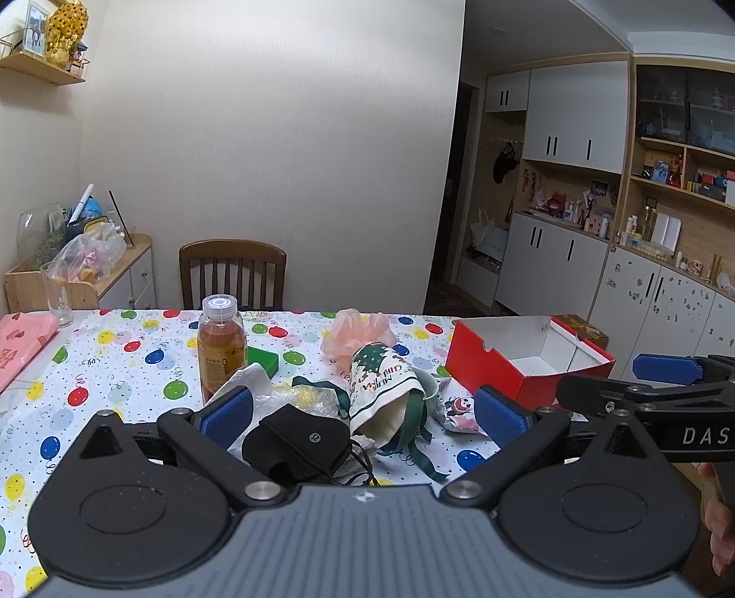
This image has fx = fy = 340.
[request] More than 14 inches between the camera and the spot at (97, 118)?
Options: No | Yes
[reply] Yes
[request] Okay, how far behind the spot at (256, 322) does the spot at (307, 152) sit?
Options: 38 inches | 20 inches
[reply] 20 inches
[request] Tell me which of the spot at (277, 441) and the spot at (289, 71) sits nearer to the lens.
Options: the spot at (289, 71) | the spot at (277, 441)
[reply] the spot at (277, 441)
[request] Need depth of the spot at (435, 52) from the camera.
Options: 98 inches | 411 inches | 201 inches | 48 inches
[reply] 48 inches
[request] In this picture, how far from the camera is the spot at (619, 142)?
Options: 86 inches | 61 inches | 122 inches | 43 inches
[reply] 61 inches
